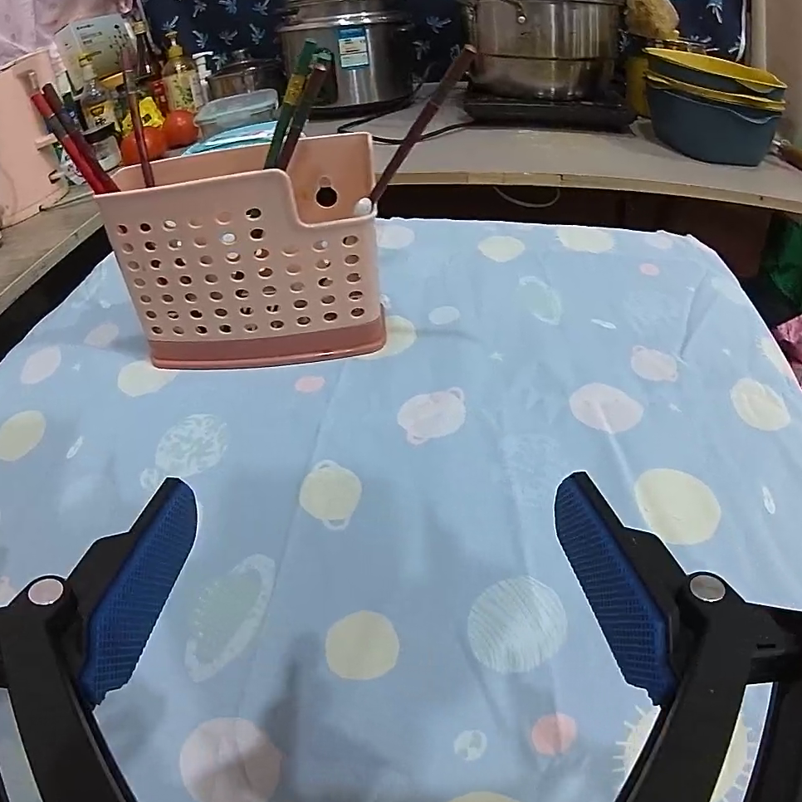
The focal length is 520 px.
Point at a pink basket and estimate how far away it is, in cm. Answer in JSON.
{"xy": [246, 264], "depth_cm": 32.3}
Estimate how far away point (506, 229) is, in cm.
50.4
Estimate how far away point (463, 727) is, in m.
0.169
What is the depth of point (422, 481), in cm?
27.5
